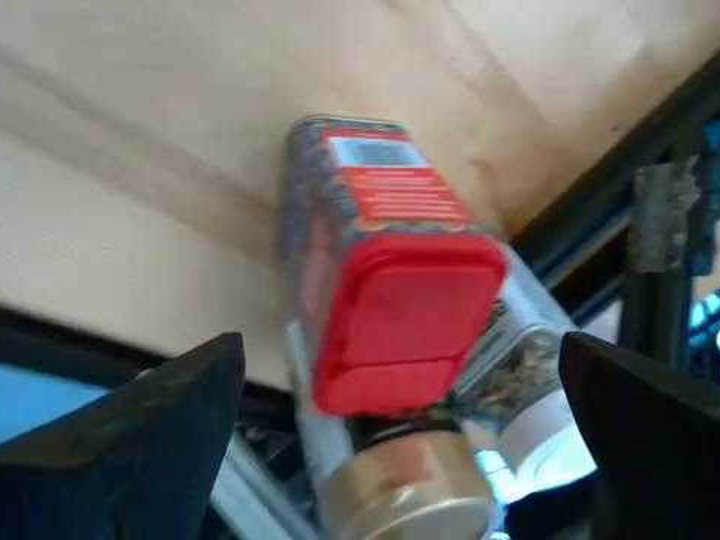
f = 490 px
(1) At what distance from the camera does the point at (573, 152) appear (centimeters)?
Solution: 22.1 cm
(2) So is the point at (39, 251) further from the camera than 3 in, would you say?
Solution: Yes
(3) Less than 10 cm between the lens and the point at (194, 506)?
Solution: Yes
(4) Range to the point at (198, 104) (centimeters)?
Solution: 16.3 cm
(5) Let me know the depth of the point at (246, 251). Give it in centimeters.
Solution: 20.7 cm
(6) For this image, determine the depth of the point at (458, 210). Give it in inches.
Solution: 5.7 in
